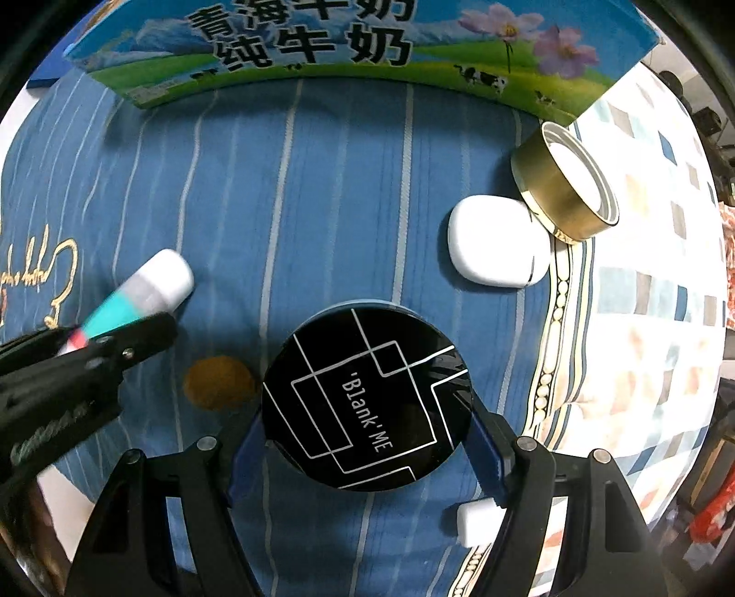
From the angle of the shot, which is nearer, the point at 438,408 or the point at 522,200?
the point at 438,408

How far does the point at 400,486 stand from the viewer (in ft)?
0.298

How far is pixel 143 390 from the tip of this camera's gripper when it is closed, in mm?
140

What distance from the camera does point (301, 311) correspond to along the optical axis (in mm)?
124

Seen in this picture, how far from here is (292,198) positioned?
123 mm

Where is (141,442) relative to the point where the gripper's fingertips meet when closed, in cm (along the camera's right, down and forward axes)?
(-15.5, 5.4, 0.2)

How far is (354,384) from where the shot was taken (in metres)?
0.086

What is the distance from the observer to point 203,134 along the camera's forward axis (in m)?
0.124

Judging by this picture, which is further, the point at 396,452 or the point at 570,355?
the point at 570,355

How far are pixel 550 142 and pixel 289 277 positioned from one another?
156 millimetres

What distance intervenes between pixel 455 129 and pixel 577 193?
6.8 centimetres

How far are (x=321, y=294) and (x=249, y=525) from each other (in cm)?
15.1

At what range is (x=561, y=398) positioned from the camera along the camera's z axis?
0.389 ft

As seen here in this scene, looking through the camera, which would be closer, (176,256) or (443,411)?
(443,411)

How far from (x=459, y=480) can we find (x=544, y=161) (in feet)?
0.524

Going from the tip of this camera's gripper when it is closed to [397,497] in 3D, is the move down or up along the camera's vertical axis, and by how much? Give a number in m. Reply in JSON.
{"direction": "down", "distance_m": 0.061}

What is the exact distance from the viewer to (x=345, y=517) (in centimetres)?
12.5

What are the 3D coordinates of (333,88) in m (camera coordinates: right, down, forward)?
(-0.018, -0.122, 0.120)

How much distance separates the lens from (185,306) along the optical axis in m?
0.127

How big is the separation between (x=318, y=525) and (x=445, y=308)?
5.45 inches

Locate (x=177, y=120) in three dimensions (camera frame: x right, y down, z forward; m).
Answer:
(-0.127, -0.127, 0.124)

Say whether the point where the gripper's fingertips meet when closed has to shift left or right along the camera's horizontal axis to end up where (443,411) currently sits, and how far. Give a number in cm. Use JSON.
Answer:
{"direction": "right", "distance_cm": 2.5}

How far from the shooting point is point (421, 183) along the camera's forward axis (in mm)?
119

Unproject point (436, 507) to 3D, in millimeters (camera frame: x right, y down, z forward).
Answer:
(38, 107, 123)
